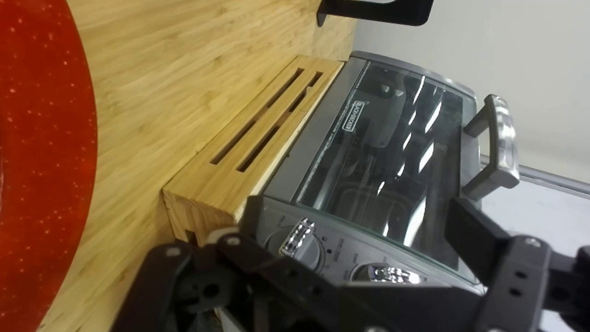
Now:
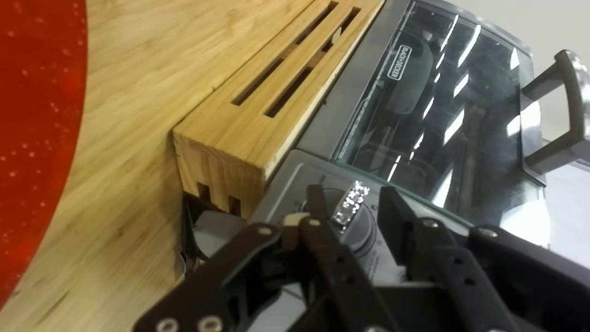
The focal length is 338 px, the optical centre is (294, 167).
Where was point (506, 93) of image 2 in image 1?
[448, 133]
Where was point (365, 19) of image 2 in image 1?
[326, 81]
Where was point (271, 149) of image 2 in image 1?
[241, 197]
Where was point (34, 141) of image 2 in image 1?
[61, 208]
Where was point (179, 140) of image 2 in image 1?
[168, 196]
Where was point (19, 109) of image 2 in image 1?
[53, 188]
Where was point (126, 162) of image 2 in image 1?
[126, 217]
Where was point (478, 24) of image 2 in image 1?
[424, 75]
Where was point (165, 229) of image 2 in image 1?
hidden
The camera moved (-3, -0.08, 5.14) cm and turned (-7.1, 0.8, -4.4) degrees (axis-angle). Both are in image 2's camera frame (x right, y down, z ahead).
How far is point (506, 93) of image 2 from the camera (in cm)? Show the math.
In image 1: (448, 133)
Lens distortion: small
Corrected for the turn = (448, 133) rotated by (7.1, -0.8, 4.4) degrees = (449, 102)
Shift in x = 449 - 506 = -57 px
Pixels from centre = 449 - 294 = 155 px
Depth = (focal length · move right - pixels from centre · move ahead) / shift = (338 · (-3) - 155 · 5.14) / (-57) = (-1014 - 796.7) / (-57) = -1810.7 / (-57) = 31.8 cm
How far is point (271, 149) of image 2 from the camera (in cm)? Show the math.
In image 1: (241, 197)
Lens distortion: small
Corrected for the turn = (241, 197) rotated by (7.1, -0.8, 4.4) degrees = (236, 151)
Shift in x = 236 - 271 = -35 px
Pixels from centre = 236 - 294 = -58 px
Depth = (focal length · move right - pixels from centre · move ahead) / shift = (338 · (-3) - (-58) · 5.14) / (-35) = (-1014 - (-298.12)) / (-35) = -715.88 / (-35) = 20.5 cm
